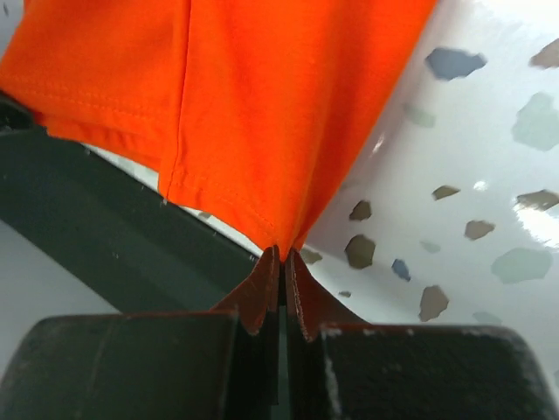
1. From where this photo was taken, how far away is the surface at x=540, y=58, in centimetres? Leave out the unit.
11.4
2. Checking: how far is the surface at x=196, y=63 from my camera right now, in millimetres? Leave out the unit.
159
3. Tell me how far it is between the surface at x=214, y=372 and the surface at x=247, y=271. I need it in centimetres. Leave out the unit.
16.9
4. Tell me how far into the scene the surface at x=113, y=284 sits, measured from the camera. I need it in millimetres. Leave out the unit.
254
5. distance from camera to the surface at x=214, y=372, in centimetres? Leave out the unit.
3.1
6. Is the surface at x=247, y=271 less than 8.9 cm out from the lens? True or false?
False
